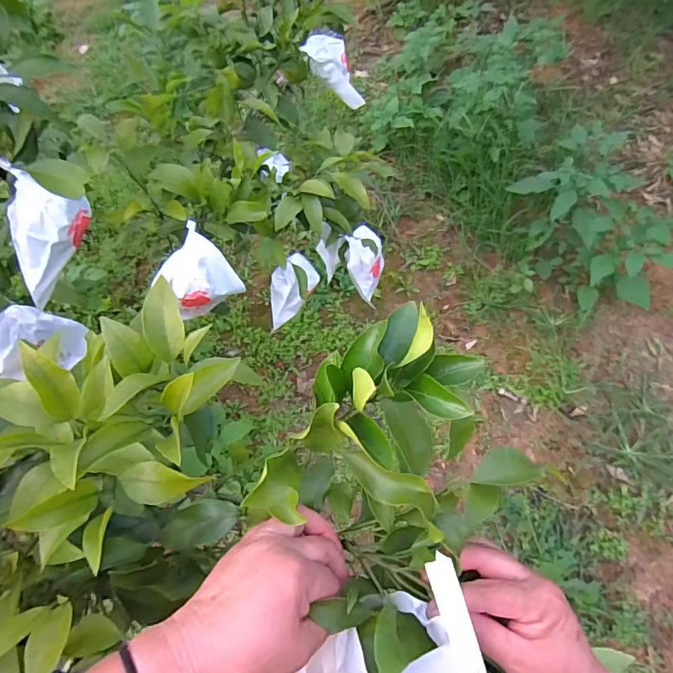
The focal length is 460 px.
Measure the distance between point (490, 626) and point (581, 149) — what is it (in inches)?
53.01

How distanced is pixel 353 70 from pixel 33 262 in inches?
88.89

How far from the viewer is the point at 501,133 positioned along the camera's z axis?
1.517 meters

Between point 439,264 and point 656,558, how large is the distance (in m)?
1.071

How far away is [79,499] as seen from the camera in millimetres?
307

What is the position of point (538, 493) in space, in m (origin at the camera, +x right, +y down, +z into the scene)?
(0.555, 0.431, 1.261)

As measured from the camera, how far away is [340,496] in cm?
37.9

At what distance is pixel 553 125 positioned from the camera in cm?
179.6

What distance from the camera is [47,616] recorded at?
0.310 m

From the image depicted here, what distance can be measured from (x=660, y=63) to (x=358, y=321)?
185.4cm

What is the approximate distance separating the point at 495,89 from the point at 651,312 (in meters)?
0.882

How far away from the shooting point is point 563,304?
156.4 centimetres

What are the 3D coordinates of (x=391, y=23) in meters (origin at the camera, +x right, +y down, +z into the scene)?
(0.280, -1.595, 2.344)

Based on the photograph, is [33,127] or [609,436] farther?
[609,436]

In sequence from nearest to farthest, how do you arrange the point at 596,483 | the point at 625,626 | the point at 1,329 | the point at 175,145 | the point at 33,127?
1. the point at 33,127
2. the point at 1,329
3. the point at 175,145
4. the point at 625,626
5. the point at 596,483

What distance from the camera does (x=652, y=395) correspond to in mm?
1417

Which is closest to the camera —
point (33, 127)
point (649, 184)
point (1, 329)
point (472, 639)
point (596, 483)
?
point (472, 639)

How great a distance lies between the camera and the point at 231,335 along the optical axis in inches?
60.99

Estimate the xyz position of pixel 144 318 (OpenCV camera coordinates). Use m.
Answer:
(-0.142, -0.013, 0.340)

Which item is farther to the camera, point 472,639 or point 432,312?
point 432,312

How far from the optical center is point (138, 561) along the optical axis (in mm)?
394

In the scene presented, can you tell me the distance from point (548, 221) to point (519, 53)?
2.026 feet

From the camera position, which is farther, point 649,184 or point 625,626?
point 649,184
